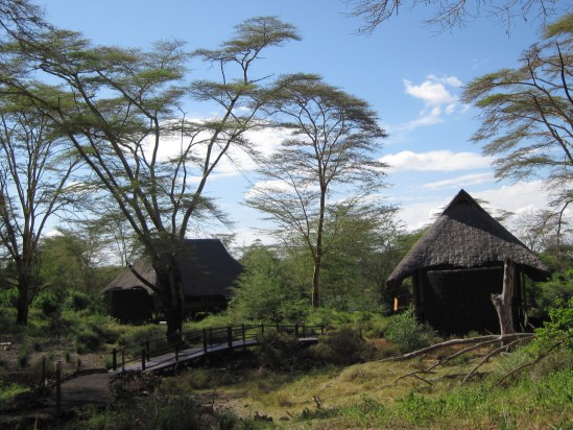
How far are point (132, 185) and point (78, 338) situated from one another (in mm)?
5570

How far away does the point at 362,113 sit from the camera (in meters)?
27.0

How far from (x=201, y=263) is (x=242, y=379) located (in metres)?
16.3

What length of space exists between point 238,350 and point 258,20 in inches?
458

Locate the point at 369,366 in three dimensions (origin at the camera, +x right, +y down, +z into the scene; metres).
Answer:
(1.75, 3.19, 12.82)

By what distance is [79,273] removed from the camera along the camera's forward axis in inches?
1771

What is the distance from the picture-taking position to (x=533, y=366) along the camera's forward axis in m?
8.39

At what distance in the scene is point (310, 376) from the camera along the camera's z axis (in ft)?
46.6

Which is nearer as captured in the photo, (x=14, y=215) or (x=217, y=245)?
(x=14, y=215)

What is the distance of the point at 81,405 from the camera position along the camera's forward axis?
30.5ft

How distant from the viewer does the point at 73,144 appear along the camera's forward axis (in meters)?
20.0

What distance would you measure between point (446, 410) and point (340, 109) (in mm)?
21031

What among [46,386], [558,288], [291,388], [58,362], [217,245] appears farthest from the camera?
[217,245]

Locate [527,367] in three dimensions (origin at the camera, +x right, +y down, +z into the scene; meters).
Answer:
(3.39, 2.15, 8.59)

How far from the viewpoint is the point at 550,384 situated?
7031 millimetres

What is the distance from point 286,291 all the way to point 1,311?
508 inches

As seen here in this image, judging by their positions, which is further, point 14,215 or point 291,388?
point 14,215

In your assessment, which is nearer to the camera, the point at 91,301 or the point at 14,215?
the point at 14,215

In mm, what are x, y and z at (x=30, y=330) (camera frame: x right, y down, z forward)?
(-9358, 4221, 22241)

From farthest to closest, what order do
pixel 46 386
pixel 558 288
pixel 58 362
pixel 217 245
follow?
pixel 217 245 > pixel 558 288 > pixel 46 386 > pixel 58 362

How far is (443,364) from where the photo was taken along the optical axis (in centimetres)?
1312

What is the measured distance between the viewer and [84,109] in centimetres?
2063

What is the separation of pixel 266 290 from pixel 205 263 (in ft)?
34.5
